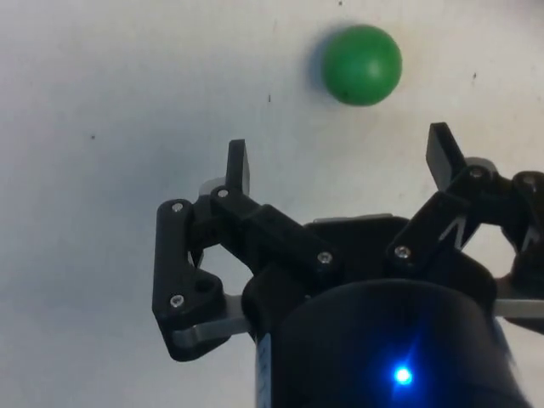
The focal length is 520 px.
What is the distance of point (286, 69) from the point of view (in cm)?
30.7

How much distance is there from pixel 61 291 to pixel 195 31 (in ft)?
0.793

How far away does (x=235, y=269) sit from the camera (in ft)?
1.343

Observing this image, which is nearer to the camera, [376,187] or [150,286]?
[376,187]

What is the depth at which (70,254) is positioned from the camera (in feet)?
1.281

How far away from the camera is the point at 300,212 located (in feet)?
1.233

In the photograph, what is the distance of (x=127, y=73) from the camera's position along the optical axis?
0.304 m

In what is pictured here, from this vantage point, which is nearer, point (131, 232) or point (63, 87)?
point (63, 87)

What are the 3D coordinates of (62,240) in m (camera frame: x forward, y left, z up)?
(0.382, 0.155, -0.020)

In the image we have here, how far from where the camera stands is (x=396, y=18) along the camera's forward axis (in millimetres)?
292

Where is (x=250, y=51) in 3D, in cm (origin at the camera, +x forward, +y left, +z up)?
(29.9, 1.4, 9.3)

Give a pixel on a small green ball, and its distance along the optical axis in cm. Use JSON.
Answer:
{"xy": [362, 64], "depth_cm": 26.8}

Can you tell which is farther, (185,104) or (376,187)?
(376,187)

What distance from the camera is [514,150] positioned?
35.4cm

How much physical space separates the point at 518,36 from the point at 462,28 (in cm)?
3.5

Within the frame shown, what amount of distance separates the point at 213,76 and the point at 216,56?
12 mm

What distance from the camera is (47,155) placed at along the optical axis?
13.20 inches

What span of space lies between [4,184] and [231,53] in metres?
0.178
